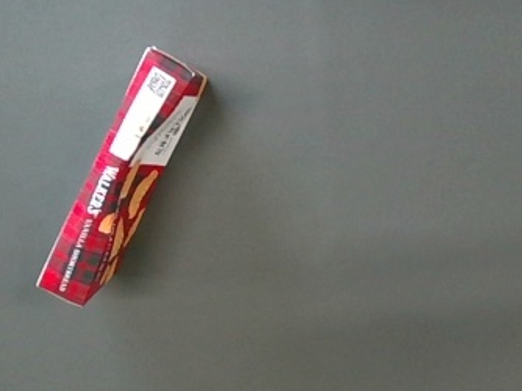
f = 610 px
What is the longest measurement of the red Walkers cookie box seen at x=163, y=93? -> about 21.4 centimeters
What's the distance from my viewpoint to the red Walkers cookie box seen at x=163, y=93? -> about 45.3 centimeters
